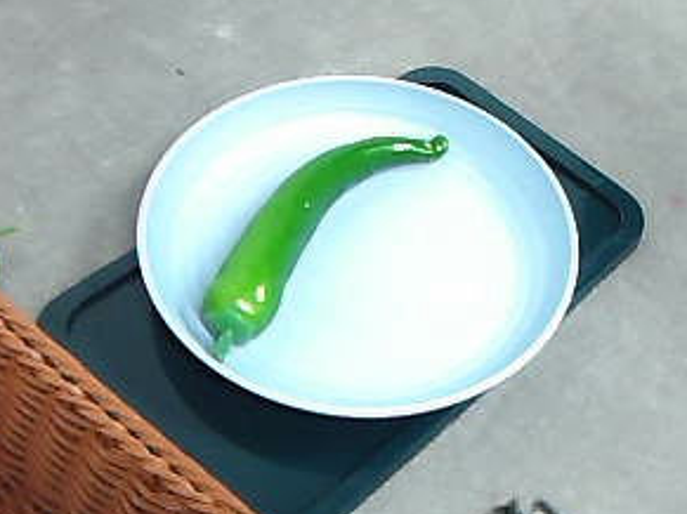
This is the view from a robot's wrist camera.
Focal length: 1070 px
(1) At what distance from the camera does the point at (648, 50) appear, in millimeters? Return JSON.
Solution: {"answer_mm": 634}
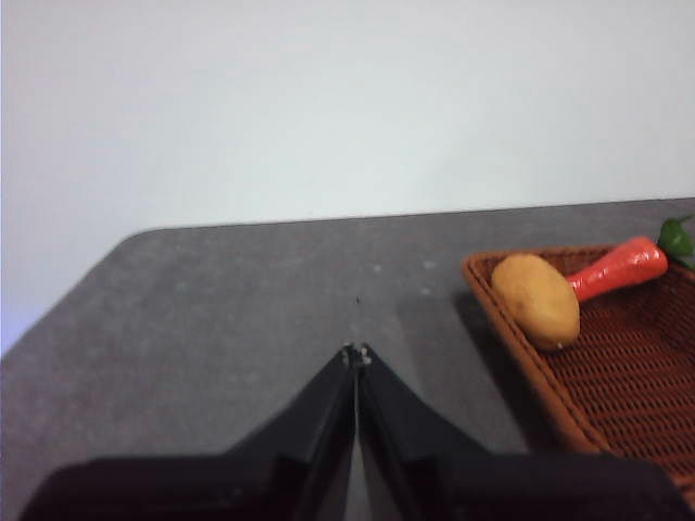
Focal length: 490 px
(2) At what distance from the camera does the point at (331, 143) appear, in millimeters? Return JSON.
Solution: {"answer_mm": 721}
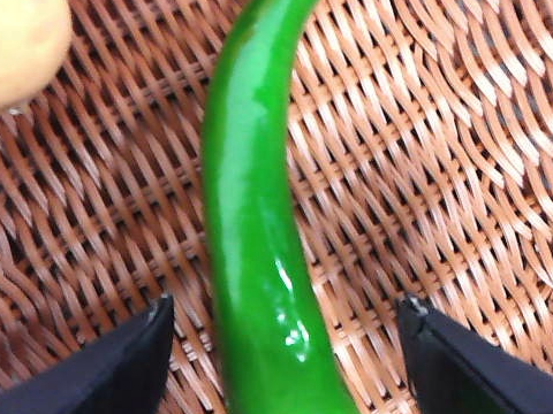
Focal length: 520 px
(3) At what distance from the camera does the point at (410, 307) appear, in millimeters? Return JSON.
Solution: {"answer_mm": 122}
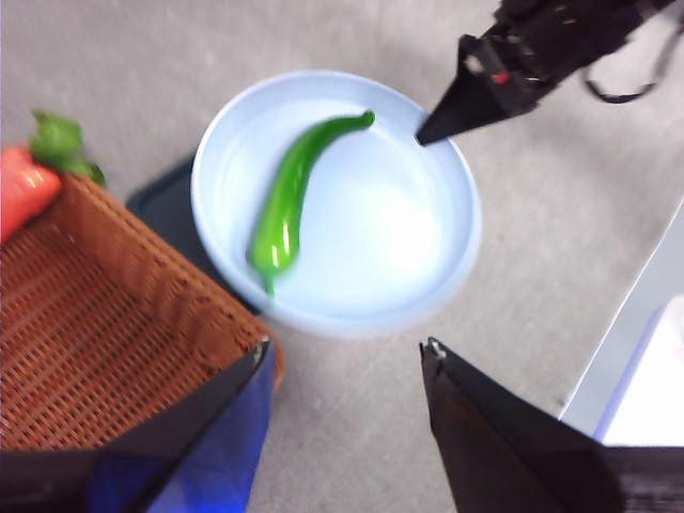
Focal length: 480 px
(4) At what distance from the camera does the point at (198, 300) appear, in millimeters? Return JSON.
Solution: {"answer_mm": 347}
